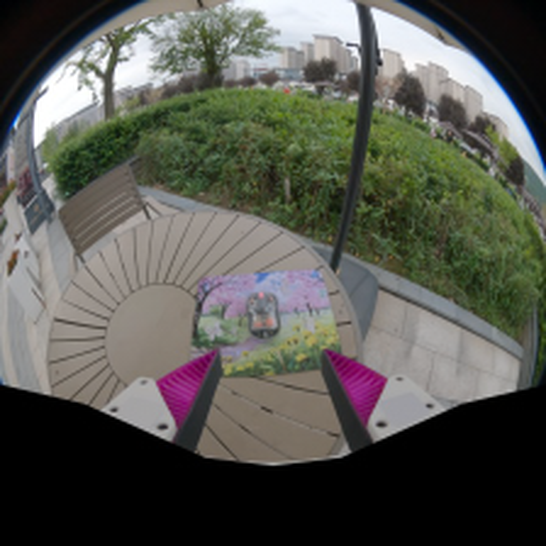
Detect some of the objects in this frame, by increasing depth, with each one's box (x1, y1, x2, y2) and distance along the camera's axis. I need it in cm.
colorful floral mouse pad: [193, 271, 341, 378], 37.5 cm
computer mouse: [246, 292, 280, 339], 39.2 cm

